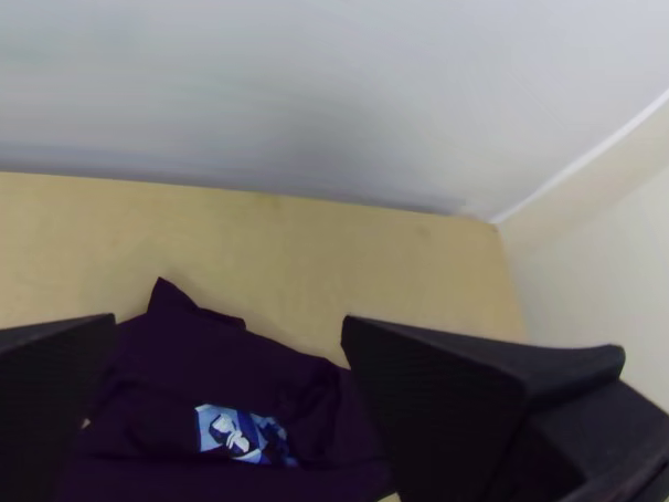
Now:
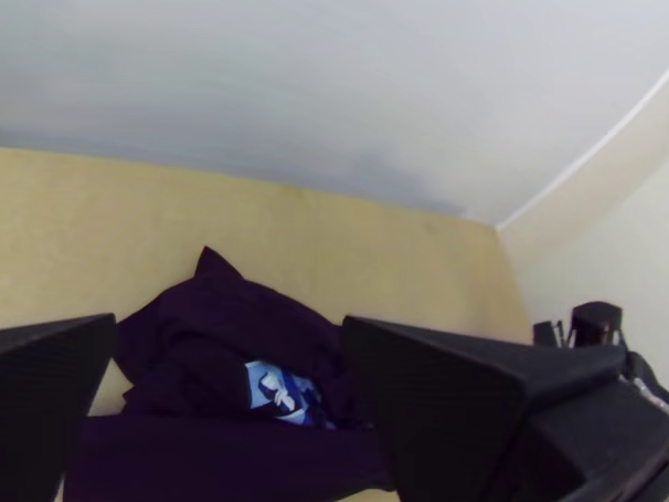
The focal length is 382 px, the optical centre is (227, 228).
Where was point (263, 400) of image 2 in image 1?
[213, 444]
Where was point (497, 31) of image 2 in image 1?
[502, 23]
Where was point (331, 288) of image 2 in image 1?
[306, 304]
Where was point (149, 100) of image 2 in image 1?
[108, 107]
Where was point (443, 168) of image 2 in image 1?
[439, 164]
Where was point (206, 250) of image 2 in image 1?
[160, 281]
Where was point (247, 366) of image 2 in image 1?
[198, 410]
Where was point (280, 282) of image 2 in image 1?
[247, 304]
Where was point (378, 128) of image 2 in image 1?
[365, 127]
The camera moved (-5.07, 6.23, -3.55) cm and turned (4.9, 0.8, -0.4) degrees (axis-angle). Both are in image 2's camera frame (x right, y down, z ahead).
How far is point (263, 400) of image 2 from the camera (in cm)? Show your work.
In image 1: (213, 444)
Lens distortion: too large to triangulate
Depth by eye ≈ 33.4 cm
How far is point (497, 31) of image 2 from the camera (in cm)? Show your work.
In image 1: (502, 23)
Lens distortion: too large to triangulate
Depth by eye ≈ 41.6 cm
